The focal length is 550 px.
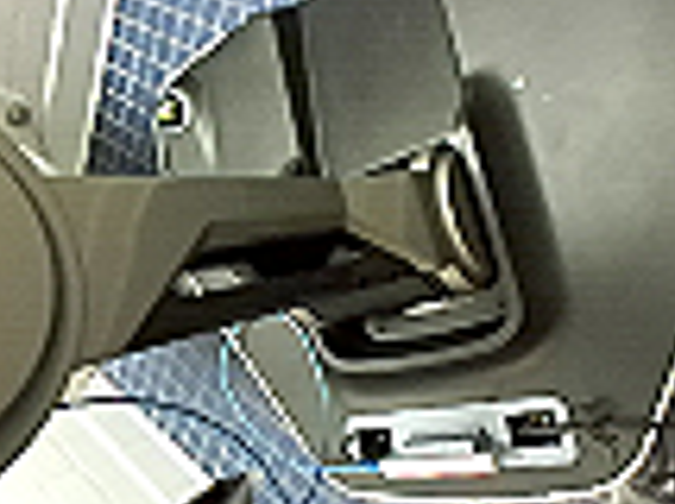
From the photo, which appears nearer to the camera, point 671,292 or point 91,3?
point 671,292

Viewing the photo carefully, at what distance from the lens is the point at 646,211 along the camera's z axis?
1.285 ft

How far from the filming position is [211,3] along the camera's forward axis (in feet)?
3.42

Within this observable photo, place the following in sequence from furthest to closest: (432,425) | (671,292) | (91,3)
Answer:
(91,3), (432,425), (671,292)

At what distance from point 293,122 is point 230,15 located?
0.54 metres

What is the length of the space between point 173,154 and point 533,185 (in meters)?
0.45

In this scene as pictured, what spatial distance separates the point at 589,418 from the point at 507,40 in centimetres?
30.9

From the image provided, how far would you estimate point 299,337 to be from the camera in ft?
1.92

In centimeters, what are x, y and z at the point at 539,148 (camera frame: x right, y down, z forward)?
(15.9, -8.2, 43.5)

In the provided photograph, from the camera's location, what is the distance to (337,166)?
58.3 centimetres

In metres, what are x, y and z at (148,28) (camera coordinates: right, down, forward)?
(-0.391, -0.463, 1.147)

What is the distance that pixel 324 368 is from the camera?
1.862ft

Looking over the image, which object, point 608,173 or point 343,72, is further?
point 343,72

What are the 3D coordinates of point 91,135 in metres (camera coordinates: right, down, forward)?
(-0.579, -0.275, 1.303)

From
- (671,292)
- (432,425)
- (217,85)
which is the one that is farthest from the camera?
(217,85)

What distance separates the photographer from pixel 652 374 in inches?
15.53

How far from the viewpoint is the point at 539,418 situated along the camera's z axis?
439 millimetres

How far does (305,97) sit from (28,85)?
821 millimetres

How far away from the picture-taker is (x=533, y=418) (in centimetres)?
44.3

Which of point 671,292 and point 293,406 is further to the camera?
point 293,406

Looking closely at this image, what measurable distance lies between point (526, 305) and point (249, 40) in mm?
431

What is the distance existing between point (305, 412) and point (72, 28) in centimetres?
101.6

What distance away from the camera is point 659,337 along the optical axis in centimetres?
39.1
